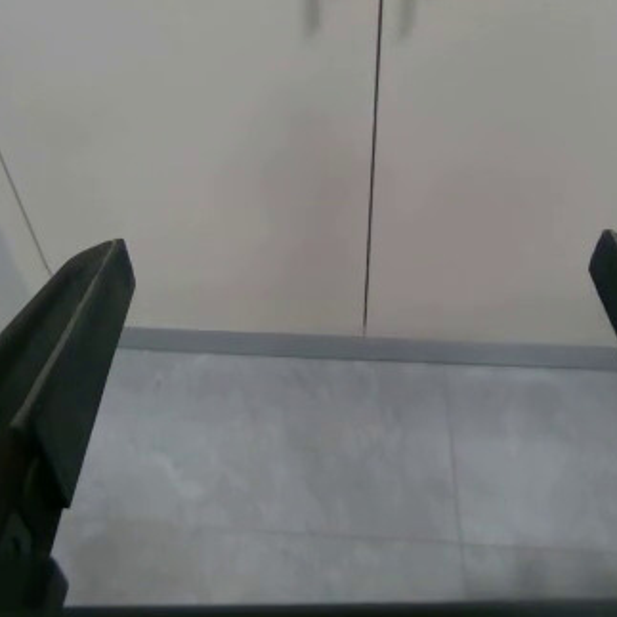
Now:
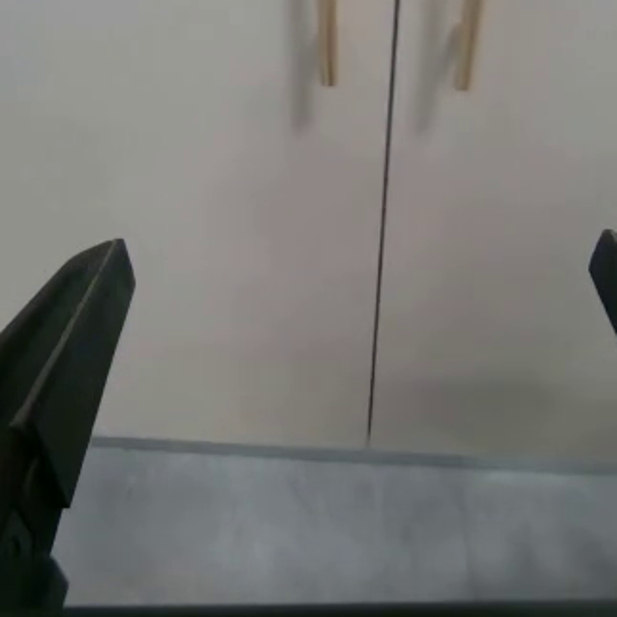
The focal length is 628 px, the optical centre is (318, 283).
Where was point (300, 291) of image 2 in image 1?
[309, 178]
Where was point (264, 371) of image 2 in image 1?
[277, 257]
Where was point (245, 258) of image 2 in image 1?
[265, 148]
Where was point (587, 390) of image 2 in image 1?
[545, 271]
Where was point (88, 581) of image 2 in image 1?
[124, 454]
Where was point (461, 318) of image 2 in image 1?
[439, 201]
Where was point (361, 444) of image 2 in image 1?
[358, 330]
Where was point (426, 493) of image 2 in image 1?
[415, 386]
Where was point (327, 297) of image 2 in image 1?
[330, 183]
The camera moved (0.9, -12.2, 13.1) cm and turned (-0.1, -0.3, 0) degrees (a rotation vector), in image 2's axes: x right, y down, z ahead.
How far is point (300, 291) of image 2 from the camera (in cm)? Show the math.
Same point in image 1: (309, 178)
Lens distortion: small
With the camera's turn undone = (309, 178) rotated by (0.1, 0.3, 0) degrees = (312, 177)
Disparity in y = 177 - 291 = -114 px
Pixels from centre = 177 - 283 = -106 px
Depth = (focal length × move down - pixels from centre × move ahead) / disparity = (628 × (-12.2) - (-106) × 13.1) / (-114) = (-7661.6 - (-1388.6)) / (-114) = -6273 / (-114) = 55.0 cm
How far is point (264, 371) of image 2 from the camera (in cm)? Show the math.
Same point in image 1: (277, 257)
Lens distortion: small
With the camera's turn undone = (277, 257) rotated by (0.1, 0.3, 0) degrees = (280, 256)
Disparity in y = 256 - 371 = -115 px
Pixels from centre = 256 - 283 = -27 px
Depth = (focal length × move down - pixels from centre × move ahead) / disparity = (628 × (-12.2) - (-27) × 13.1) / (-115) = (-7661.6 - (-353.7)) / (-115) = -7307.9 / (-115) = 63.5 cm
